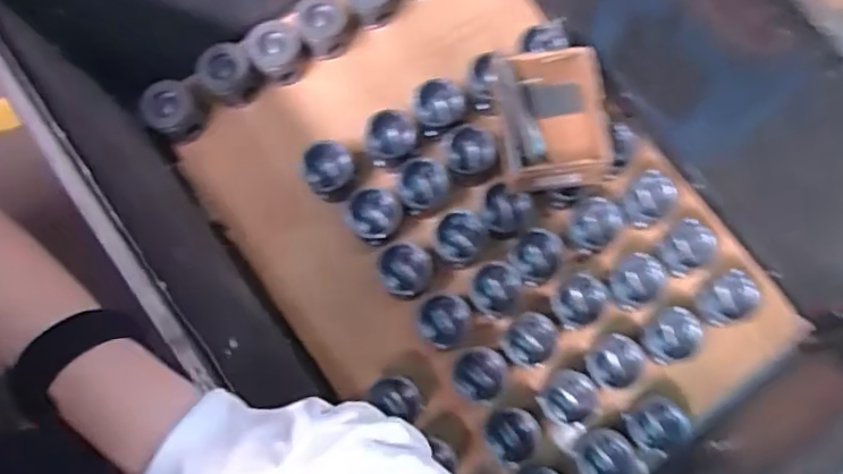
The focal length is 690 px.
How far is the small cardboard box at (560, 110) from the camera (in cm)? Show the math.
Edges: (544, 50), (566, 188)
Real span ≈ 23.2 cm
Span in pixels = √((566 - 544)² + (188 - 50)²) = 140 px
Distance = focal length · real span / span in pixels = 690 · 23.2 / 140 = 114.3 cm
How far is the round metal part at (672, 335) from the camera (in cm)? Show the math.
Edges: (640, 335), (704, 335)
Real span ≈ 10.3 cm
Span in pixels = 704 - 640 = 64 px
Distance = focal length · real span / span in pixels = 690 · 10.3 / 64 = 111.0 cm
